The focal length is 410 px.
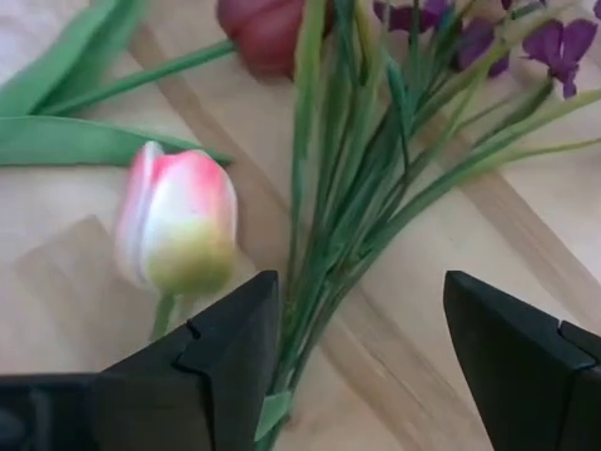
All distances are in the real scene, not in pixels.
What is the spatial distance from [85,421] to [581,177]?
18.8cm

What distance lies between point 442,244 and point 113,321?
117 mm

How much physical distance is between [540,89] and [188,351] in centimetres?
17.7

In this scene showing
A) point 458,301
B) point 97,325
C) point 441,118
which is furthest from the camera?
point 441,118

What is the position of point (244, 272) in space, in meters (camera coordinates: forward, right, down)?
(0.144, -0.019, 0.016)

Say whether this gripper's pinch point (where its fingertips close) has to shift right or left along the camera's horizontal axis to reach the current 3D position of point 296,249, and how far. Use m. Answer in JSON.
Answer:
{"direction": "left", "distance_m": 0.021}

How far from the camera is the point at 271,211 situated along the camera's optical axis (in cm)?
15.0

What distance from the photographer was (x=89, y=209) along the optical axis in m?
0.15

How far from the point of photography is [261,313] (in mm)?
87

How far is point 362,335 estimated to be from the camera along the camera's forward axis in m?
0.14

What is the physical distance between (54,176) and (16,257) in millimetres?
30

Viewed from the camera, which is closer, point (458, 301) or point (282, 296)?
point (458, 301)

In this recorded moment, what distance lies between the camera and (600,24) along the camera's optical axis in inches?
7.24

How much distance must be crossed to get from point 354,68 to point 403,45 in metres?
0.03

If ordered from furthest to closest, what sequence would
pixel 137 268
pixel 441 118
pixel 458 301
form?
pixel 441 118 > pixel 137 268 > pixel 458 301

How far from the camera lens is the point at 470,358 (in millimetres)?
89

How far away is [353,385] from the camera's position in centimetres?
13.6

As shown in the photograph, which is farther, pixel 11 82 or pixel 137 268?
pixel 11 82

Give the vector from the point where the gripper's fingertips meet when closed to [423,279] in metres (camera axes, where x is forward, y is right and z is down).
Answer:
(0.039, 0.026, 0.002)

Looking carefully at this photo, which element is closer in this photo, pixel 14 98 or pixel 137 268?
pixel 137 268

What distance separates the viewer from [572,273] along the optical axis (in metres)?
0.15

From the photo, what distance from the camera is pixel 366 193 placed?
0.471 ft

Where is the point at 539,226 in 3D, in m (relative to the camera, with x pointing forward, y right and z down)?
(0.155, 0.094, 0.000)

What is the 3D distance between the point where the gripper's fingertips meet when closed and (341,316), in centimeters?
3.7

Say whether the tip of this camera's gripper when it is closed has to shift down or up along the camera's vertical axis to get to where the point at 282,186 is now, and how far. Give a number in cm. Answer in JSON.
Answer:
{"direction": "up", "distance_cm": 3.2}

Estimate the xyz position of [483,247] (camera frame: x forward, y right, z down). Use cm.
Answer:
(15.1, 7.0, 0.8)
